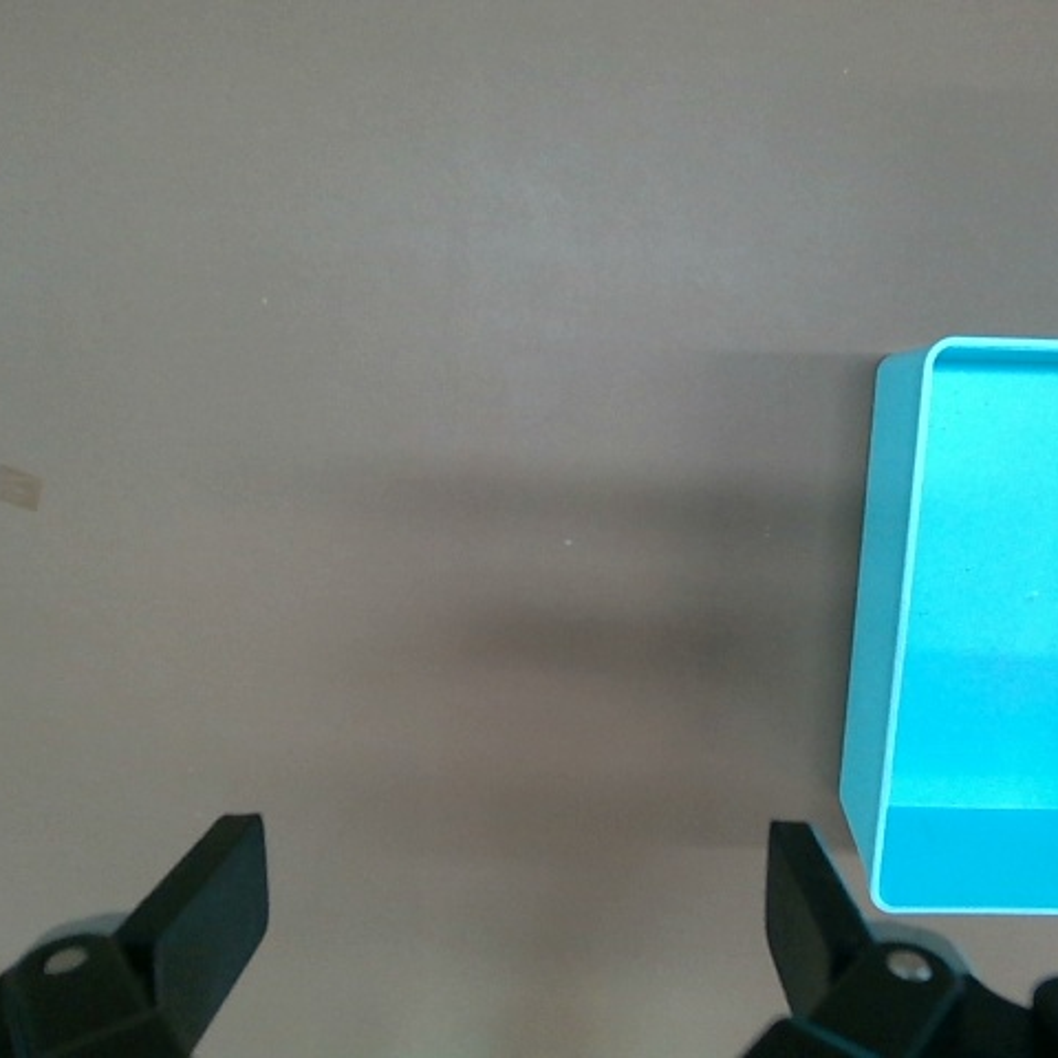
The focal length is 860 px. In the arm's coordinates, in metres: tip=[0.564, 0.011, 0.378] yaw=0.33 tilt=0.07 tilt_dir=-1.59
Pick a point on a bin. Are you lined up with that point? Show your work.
Bin: at (867, 662)
Spot straight below the gripper: (571, 518)
Offset right in the picture ≈ 0.178 m
Offset up in the picture ≈ -0.082 m
Picture right, in the arm's axes = (cos(yaw), sin(yaw)) = (cos(0.33), sin(0.33)) = (0.946, 0.324)
Picture up, in the arm's axes = (-sin(yaw), cos(yaw)) = (-0.324, 0.946)
Move = offset right × picture right + offset up × picture up = 0.178 × (0.946, 0.324) + (-0.082) × (-0.324, 0.946) = (0.195, -0.020) m
Goal = tip + move = (0.564, 0.011) + (0.195, -0.020) = (0.759, -0.009) m
Length of the move = √(0.195² + (-0.020)²) = 0.196 m
Lined up (within 0.02 m)? 0.196 ≥ 0.02, so no
